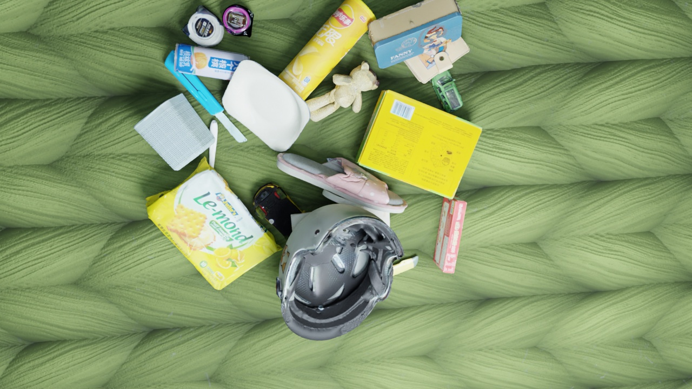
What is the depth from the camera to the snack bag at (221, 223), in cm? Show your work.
Edge pixels: (177, 186), (248, 270)
True size across the line of sight ≈ 22.1 cm
Size in pixels = √((248 - 177)² + (270 - 186)²) = 110 px
Focal length ≈ 500 px
Distance from the camera = focal length · true size / size in pixels = 500 · 22.1 / 110 = 100.5 cm
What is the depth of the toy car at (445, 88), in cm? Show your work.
Edge pixels: (438, 73), (455, 110)
True size across the line of sight ≈ 8.2 cm
Size in pixels = √((455 - 438)² + (110 - 73)²) = 41 px
Distance from the camera = focal length · true size / size in pixels = 500 · 8.2 / 41 = 100.0 cm
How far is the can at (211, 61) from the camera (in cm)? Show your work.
Edge pixels: (175, 48), (248, 59)
True size across the line of sight ≈ 13.9 cm
Size in pixels = √((248 - 175)² + (59 - 48)²) = 74 px
Distance from the camera = focal length · true size / size in pixels = 500 · 13.9 / 74 = 93.9 cm
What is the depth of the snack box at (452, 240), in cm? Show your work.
Edge pixels: (455, 197), (442, 271)
True size across the line of sight ≈ 15.7 cm
Size in pixels = √((455 - 442)² + (271 - 197)²) = 75 px
Distance from the camera = focal length · true size / size in pixels = 500 · 15.7 / 75 = 104.7 cm
